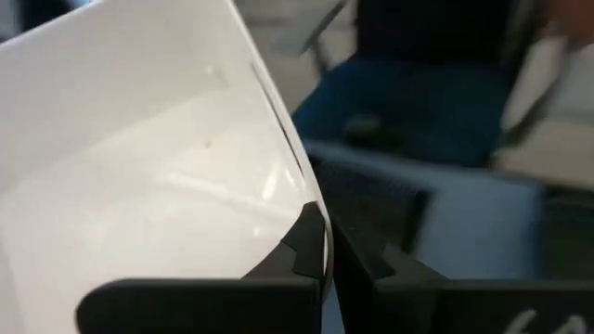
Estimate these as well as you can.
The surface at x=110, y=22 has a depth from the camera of 18.7 centimeters.
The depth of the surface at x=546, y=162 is 101.5 centimeters.
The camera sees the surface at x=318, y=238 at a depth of 7.8 centimeters.
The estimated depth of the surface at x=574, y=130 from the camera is 105.6 centimeters.
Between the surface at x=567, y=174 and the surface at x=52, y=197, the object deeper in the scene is the surface at x=567, y=174.
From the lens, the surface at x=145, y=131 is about 20.4 centimeters away.
